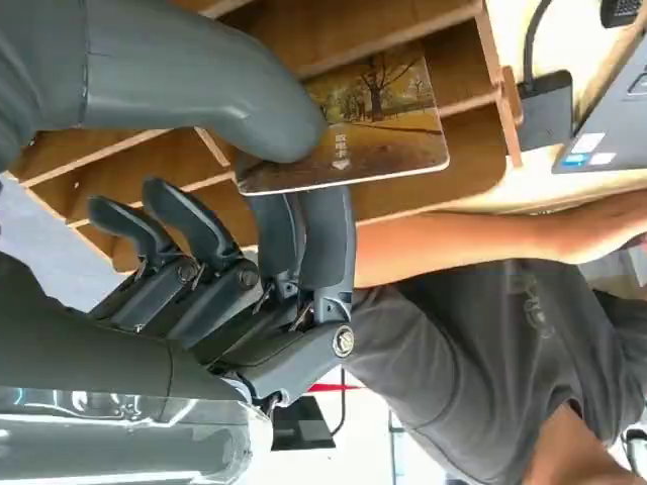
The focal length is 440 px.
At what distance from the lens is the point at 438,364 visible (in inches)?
18.54

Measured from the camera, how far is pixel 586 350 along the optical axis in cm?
56.0

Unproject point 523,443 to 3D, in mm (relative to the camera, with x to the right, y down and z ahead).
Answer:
(231, 232, 494)

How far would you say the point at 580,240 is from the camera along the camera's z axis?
0.430 m

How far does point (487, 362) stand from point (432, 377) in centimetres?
8.7

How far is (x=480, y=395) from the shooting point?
0.488m

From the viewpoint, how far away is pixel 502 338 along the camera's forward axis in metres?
0.521

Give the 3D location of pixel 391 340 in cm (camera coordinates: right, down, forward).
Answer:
(7.1, 10.1, 45.0)

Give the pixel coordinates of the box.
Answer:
(392, 40)

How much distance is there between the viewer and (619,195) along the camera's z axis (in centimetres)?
44.6

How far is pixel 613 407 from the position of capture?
55.5cm

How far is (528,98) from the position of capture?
292 mm
